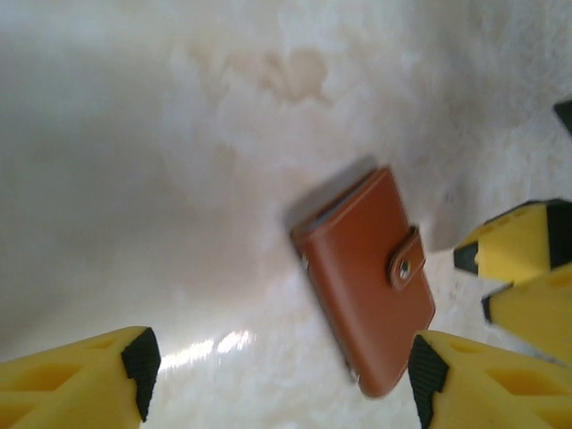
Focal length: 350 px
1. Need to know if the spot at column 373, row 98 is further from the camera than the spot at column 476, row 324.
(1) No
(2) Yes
(1) No
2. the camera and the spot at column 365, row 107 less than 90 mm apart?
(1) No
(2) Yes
(1) No
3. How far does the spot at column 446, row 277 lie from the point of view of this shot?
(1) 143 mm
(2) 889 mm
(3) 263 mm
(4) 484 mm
(3) 263 mm
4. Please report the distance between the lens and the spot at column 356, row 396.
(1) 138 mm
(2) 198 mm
(2) 198 mm
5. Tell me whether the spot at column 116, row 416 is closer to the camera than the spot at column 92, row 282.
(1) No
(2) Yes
(2) Yes
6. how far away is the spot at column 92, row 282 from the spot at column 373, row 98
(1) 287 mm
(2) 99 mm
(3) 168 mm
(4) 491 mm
(3) 168 mm
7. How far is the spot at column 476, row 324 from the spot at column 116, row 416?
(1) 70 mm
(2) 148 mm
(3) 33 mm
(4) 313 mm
(4) 313 mm
